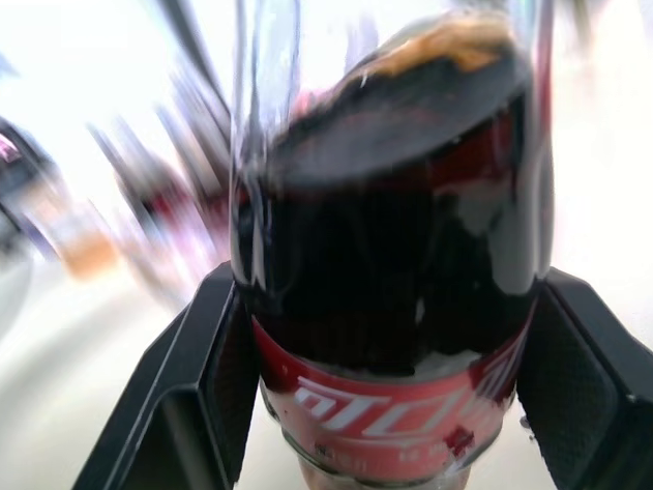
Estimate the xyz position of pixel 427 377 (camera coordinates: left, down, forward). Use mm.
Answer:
(-15, 19, 59)

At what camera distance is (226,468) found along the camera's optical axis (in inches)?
2.53

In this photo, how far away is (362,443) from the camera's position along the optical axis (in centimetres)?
6.5

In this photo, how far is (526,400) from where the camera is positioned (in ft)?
0.248

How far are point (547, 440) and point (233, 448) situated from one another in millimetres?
52

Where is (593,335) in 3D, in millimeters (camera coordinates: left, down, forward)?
(-41, 14, 63)

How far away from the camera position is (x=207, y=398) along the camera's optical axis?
0.057 metres

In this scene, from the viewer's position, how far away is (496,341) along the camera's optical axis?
62 millimetres

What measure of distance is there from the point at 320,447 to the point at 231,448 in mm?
15

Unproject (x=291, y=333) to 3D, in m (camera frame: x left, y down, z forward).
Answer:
(0.005, 0.013, 0.062)

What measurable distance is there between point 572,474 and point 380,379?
0.113 feet

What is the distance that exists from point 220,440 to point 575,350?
56mm

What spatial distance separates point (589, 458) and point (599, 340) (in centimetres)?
1.7

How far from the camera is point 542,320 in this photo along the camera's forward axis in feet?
0.234

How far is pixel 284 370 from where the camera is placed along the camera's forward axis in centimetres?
6.5

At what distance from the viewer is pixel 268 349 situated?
6.7 cm

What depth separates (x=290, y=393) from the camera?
6.7 centimetres

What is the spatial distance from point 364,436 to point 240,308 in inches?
1.13
